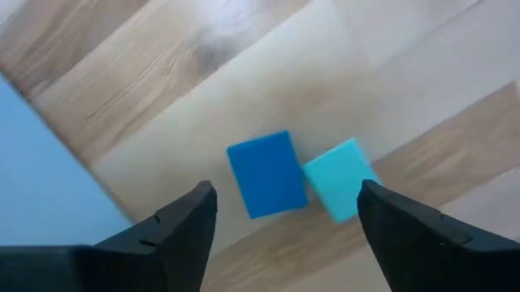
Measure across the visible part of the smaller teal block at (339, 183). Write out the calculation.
True size: about 2.9 cm
Endpoints: (318, 196), (370, 166)
Size in the image = sqrt((370 - 318)^2 + (196 - 166)^2) = 60 px
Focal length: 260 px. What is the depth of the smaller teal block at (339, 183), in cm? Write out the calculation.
Depth = focal length * true size / size in the image = 260 * 2.9 / 60 = 12.6 cm
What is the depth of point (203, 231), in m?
0.087
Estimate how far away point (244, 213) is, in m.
0.158
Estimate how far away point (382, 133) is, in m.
0.142
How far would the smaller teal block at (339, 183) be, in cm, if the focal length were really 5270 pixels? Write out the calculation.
Depth = focal length * true size / size in the image = 5270 * 2.9 / 60 = 254.7 cm
